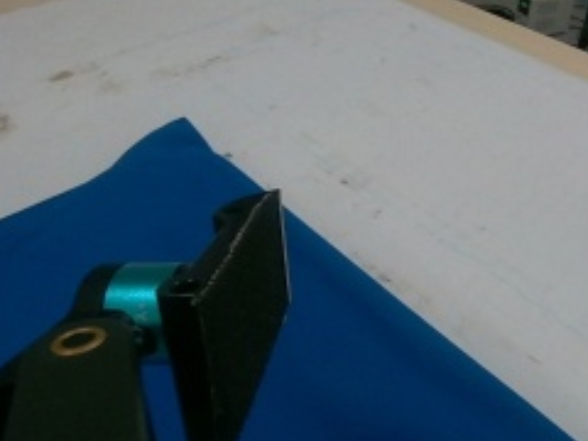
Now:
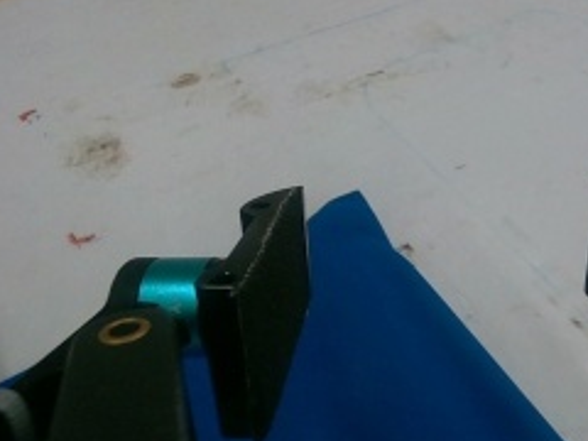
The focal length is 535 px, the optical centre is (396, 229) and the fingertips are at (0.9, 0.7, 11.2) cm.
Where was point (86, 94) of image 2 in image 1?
out of view
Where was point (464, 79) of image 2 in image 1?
[282, 56]
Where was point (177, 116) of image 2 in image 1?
[55, 98]
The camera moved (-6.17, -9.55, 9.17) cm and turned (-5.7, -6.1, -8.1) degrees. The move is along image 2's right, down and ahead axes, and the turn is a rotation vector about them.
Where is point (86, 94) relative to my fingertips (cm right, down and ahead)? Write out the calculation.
In image 1: out of view, so can't triangulate
Estimated depth ~ 28.5 cm
Right of the camera = (x - centre x) * depth / focal length = (86 - 396) * 28.5 / 535 = -16.5 cm
Down from the camera = (y - centre y) * depth / focal length = (94 - 229) * 28.5 / 535 = -7.2 cm
Offset = (right, down, depth) - fingertips = (-16.5, -7.2, 28.5) - (0.9, 0.7, 11.2) = (-17.4, -7.9, 17.3) cm
Between the fingers? no
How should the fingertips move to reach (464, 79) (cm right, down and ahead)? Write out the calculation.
In image 1: (282, 56)
Lens distortion: small
With the camera's turn undone = (282, 56) rotated by (5.7, 6.1, 8.1) degrees = (367, -13)
Shift in x = 367 - 464 = -97 px
Pixels from centre = 367 - 396 = -29 px
Depth = (focal length * move right - pixels from centre * move ahead) / shift = (535 * (-6.17) - (-29) * 9.17) / (-97) = (-3300.95 - (-265.93)) / (-97) = -3035.02 / (-97) = 31.3 cm
Right of the camera = (x - centre x) * depth / focal length = (464 - 396) * 31.3 / 535 = 4.0 cm
Down from the camera = (y - centre y) * depth / focal length = (79 - 229) * 31.3 / 535 = -8.8 cm
Offset = (right, down, depth) - fingertips = (4.0, -8.8, 31.3) - (0.9, 0.7, 11.2) = (3.1, -9.5, 20.1) cm
Between the fingers? no
